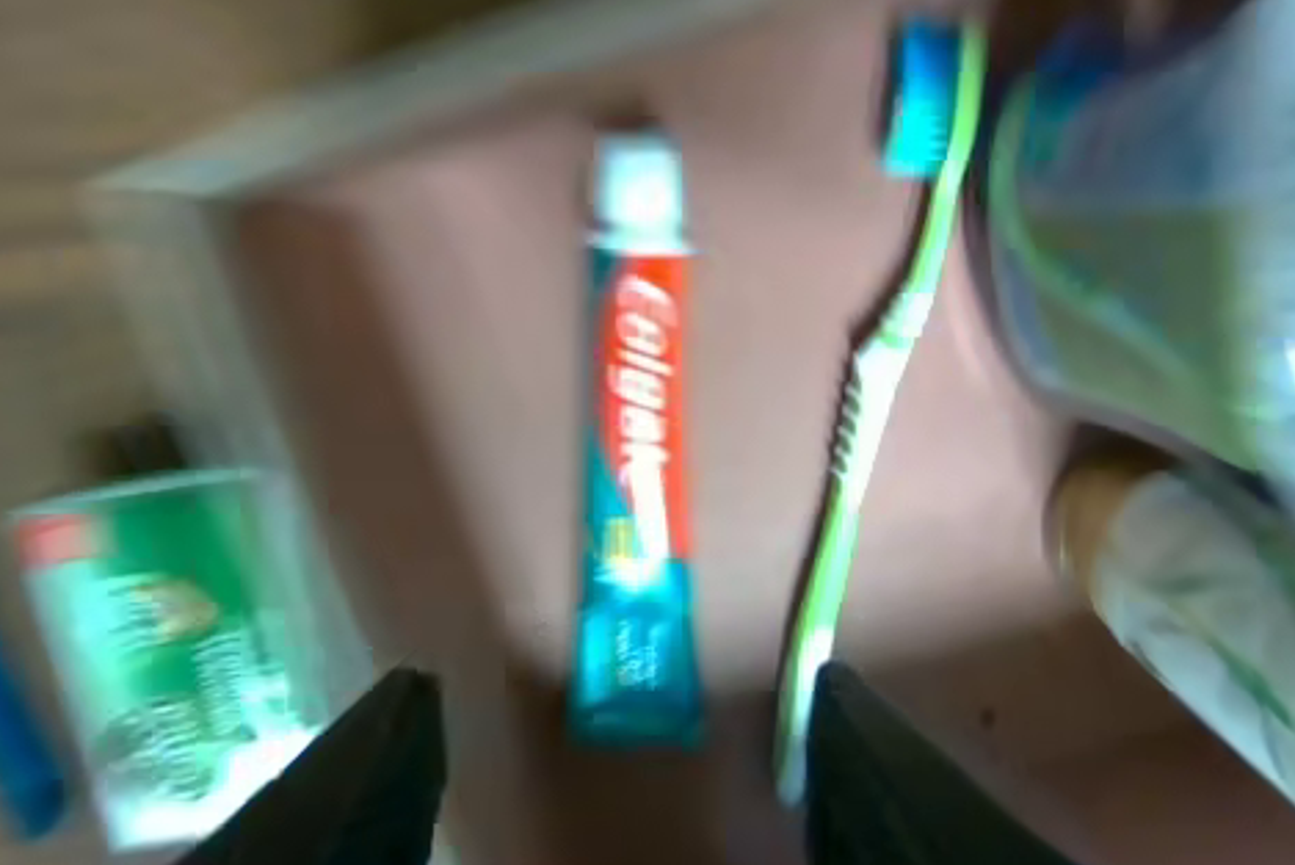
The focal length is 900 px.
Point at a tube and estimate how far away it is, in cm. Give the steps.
Pixel: (636, 487)
Opposite edges: (636, 134), (636, 744)
Size in the image = 744 − 134 = 610 px
Real size ≈ 14.4 cm
Distance = focal length × real size ÷ size in the image = 900 × 14.4 ÷ 610 = 21.2 cm
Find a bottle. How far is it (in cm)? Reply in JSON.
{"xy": [1202, 227], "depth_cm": 11.5}
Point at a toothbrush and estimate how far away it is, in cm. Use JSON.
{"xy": [868, 460], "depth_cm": 21.5}
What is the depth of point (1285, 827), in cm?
21.8
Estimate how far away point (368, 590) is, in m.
0.228
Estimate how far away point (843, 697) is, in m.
0.083
